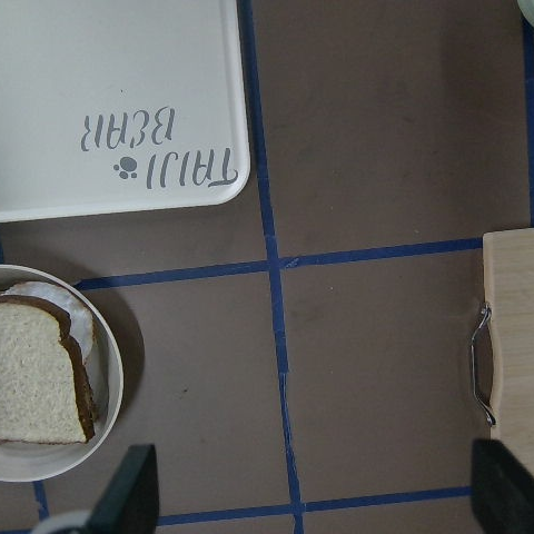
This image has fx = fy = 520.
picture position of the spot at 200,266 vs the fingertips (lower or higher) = higher
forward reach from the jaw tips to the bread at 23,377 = 27.0 centimeters
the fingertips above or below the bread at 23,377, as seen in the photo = below
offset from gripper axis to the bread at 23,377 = left by 22.3 centimeters, down by 6.6 centimeters
